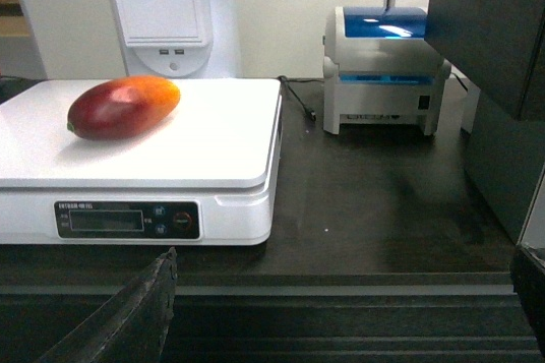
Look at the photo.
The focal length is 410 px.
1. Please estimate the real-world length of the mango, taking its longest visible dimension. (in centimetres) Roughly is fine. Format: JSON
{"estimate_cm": 11}
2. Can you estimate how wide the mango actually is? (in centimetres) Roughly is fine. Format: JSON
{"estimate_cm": 6}
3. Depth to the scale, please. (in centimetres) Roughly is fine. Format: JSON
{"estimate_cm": 36}
